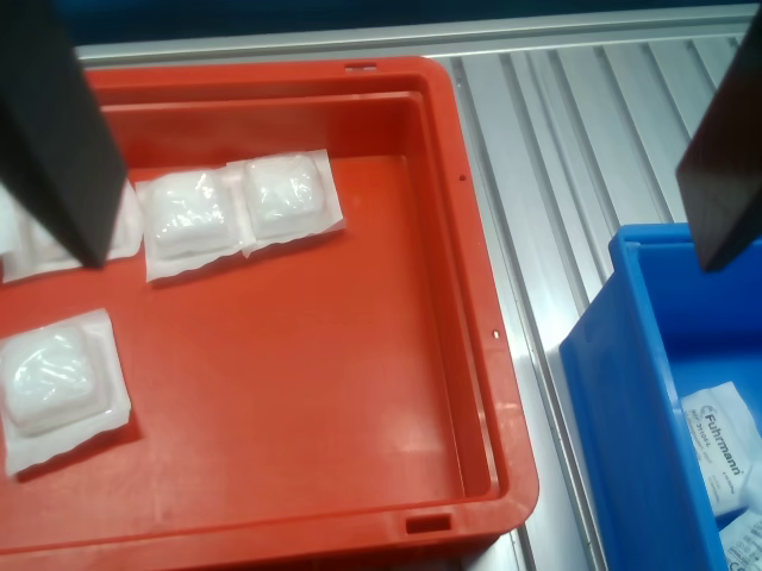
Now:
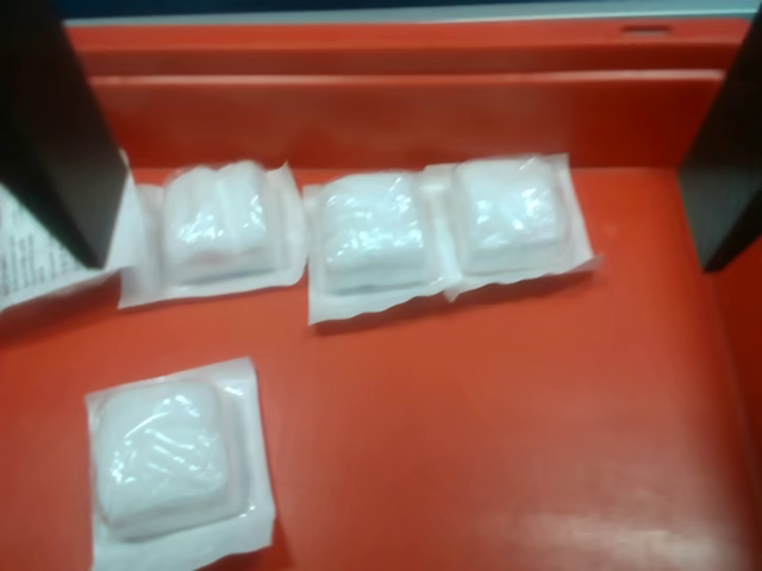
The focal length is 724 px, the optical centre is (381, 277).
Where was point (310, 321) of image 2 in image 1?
[147, 280]
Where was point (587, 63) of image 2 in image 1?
[324, 91]
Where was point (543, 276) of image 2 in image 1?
[308, 236]
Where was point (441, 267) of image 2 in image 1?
[240, 234]
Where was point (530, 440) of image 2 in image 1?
[303, 344]
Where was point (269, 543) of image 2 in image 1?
[127, 423]
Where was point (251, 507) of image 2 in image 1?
[114, 406]
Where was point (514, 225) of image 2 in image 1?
[286, 203]
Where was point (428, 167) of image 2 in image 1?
[228, 163]
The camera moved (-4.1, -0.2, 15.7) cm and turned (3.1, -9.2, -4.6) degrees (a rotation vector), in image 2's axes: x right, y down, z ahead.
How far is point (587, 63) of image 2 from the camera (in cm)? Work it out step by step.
Same point in image 1: (324, 91)
Lens distortion: small
Corrected for the turn = (324, 91) rotated by (-3.1, 9.2, 4.6) degrees = (454, 133)
Disparity in x = 454 − 587 = -133 px
Pixels from centre = 454 − 381 = 73 px
Depth = (focal length × move right − pixels from centre × move ahead) / disparity = (724 × (-4.1) − 73 × 15.7) / (-133) = (-2968.4 − 1146.1) / (-133) = -4114.5 / (-133) = 30.9 cm
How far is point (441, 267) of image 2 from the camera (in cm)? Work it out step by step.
Same point in image 1: (240, 234)
Lens distortion: small
Corrected for the turn = (240, 234) rotated by (-3.1, 9.2, 4.6) degrees = (360, 267)
Disparity in x = 360 − 441 = -81 px
Pixels from centre = 360 − 381 = -21 px
Depth = (focal length × move right − pixels from centre × move ahead) / disparity = (724 × (-4.1) − (-21) × 15.7) / (-81) = (-2968.4 − (-329.7)) / (-81) = -2638.7 / (-81) = 32.6 cm
